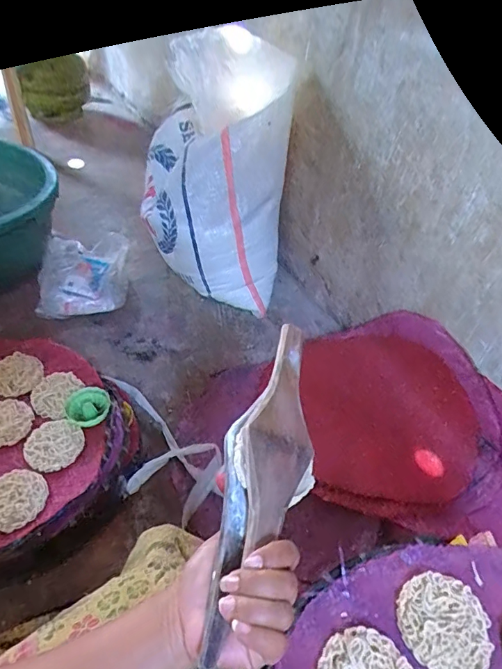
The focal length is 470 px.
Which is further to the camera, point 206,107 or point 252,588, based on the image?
point 206,107

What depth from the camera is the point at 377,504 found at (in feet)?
2.133

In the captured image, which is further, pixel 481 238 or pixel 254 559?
pixel 481 238

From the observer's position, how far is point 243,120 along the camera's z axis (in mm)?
792

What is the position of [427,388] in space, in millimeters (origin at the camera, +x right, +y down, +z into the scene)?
(290, 89, 766)

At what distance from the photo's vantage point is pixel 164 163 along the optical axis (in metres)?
0.891

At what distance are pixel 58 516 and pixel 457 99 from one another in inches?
28.46

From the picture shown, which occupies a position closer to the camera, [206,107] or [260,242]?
[206,107]

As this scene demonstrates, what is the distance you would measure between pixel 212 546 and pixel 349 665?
5.47 inches

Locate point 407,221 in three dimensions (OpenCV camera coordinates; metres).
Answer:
(0.245, -0.177, 0.727)

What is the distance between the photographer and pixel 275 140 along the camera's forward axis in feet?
2.782

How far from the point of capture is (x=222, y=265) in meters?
0.925

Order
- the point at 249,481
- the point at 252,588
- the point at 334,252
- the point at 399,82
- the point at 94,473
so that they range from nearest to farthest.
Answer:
the point at 252,588, the point at 249,481, the point at 94,473, the point at 399,82, the point at 334,252

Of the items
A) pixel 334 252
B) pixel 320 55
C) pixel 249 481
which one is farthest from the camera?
pixel 334 252

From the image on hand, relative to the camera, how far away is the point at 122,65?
178.7cm

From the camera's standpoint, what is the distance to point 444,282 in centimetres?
70.5

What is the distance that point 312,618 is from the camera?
37.7cm

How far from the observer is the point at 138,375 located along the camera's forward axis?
819 mm

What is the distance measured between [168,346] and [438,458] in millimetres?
505

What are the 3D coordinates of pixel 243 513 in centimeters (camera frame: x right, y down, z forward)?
(-0.6, 13.8, 35.8)

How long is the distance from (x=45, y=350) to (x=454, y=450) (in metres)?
0.671

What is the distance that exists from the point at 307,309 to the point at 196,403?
0.350 metres

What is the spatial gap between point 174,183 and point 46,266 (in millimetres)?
348
